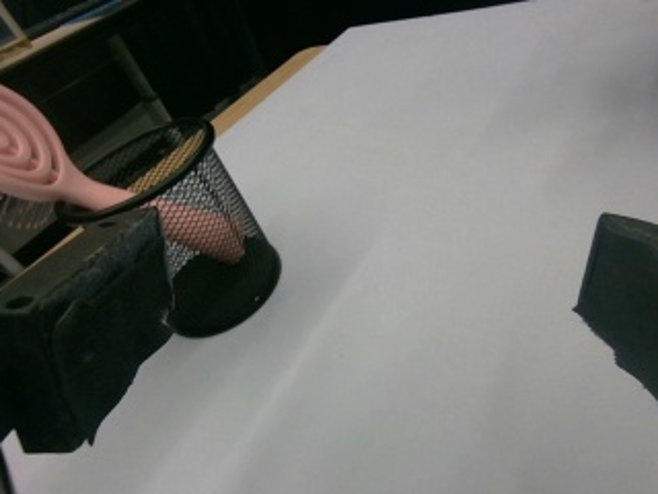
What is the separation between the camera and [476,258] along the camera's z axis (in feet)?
0.79

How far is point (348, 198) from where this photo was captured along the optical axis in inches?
12.67

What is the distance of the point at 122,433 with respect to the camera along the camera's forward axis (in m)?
0.23

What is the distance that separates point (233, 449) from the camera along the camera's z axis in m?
0.20

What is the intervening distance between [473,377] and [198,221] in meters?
0.15

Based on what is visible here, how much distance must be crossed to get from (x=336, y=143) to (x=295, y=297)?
0.583 ft

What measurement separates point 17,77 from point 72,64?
675mm

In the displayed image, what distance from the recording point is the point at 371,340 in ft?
0.73

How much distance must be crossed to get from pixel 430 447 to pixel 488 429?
2.4cm

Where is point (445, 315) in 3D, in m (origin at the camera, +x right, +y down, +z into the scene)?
(0.058, 0.034, 0.218)

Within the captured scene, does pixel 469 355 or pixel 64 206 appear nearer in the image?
pixel 469 355

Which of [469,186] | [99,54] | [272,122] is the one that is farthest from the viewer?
[99,54]

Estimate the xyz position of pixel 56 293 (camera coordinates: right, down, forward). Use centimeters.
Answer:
(-3.9, 0.7, 6.4)

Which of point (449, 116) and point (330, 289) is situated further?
point (449, 116)

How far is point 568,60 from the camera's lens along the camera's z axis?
1.198ft

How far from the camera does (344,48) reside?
574mm

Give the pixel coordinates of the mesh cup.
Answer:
(206, 233)

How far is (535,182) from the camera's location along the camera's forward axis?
269 mm
